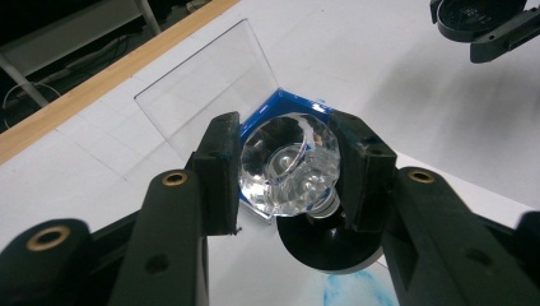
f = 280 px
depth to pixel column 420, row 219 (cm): 6.3
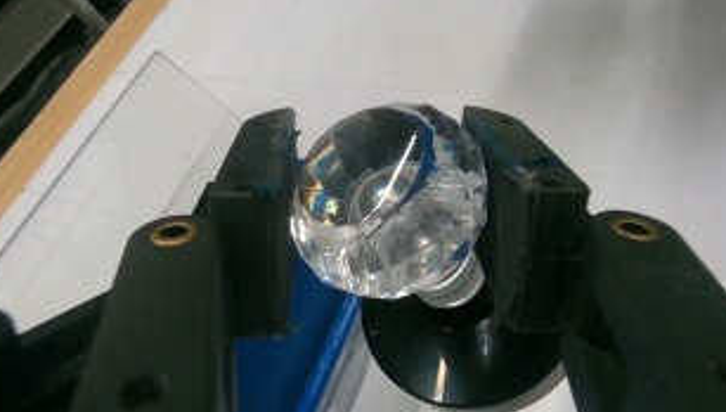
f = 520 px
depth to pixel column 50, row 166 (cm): 38.2
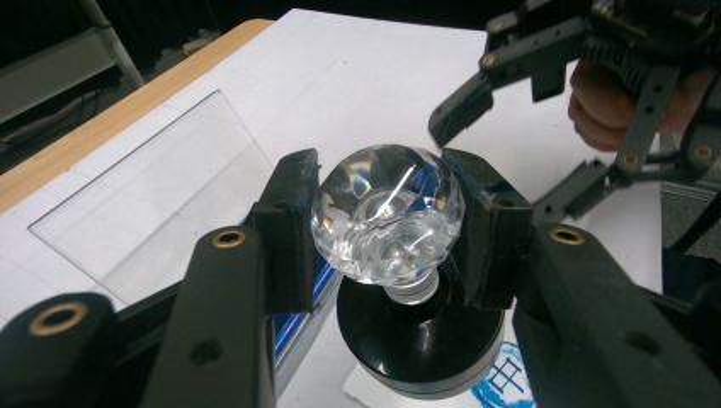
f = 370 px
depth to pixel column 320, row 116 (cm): 38.4
